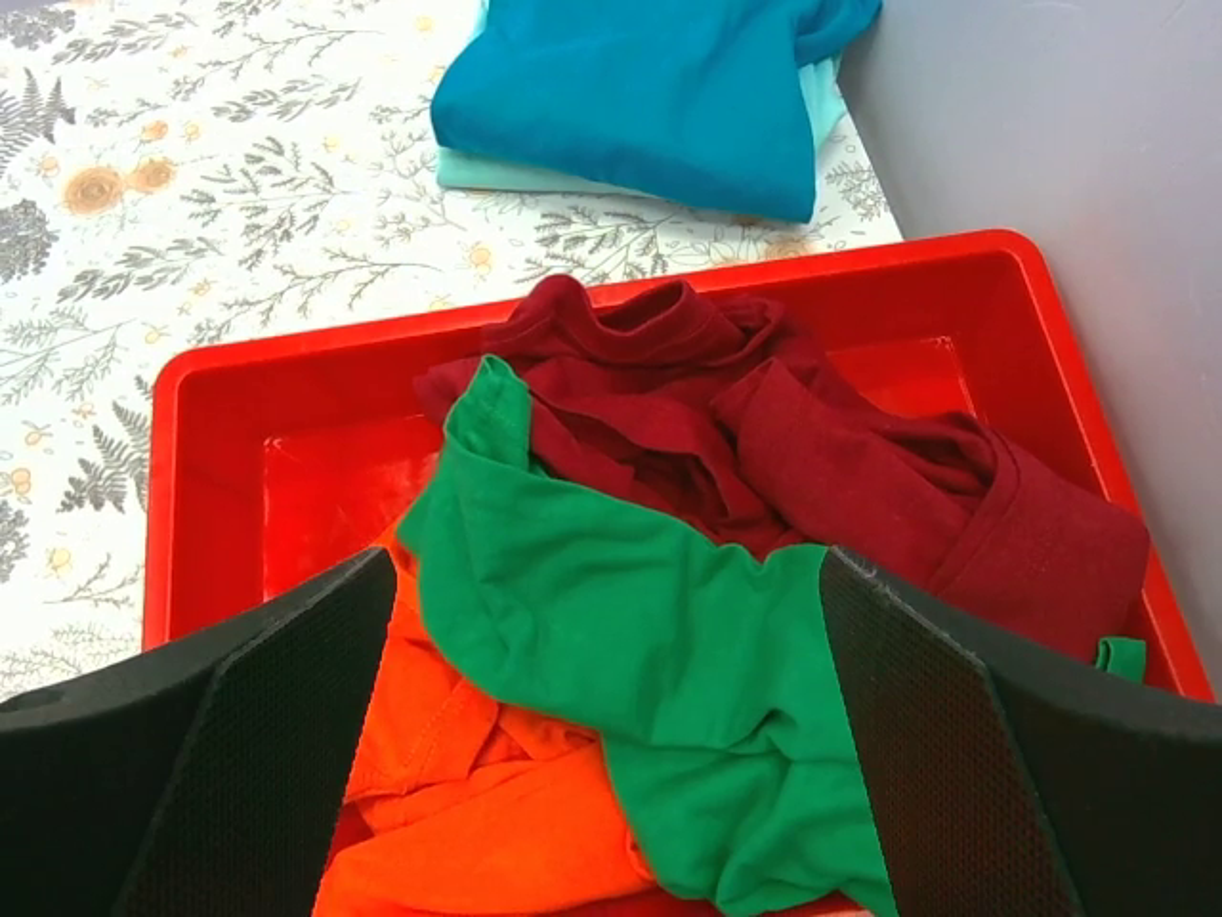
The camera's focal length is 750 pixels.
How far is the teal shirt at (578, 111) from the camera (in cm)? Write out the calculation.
Real size ≈ 25.8 cm
Endpoints: (430, 111), (842, 111)
Apparent size = 842 - 430 = 412 px
Distance = focal length · real size / apparent size = 750 · 25.8 / 412 = 47.0 cm
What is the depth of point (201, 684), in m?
0.08
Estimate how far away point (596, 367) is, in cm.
35.7
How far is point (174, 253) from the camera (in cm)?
47.6
